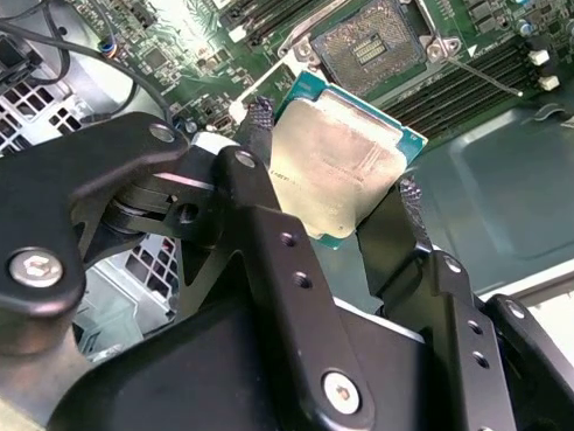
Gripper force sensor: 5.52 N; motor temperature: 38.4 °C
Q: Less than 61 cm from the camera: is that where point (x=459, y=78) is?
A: Yes
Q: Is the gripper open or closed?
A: It is partly open, with its fingers closed around a chip.
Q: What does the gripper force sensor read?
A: The gripper force sensor reads 5.52 N.
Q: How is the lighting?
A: Bright, with some glare
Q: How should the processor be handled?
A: By its edges, avoiding the contacts
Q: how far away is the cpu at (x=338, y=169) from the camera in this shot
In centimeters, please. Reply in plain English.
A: 14.3 cm from the camera.
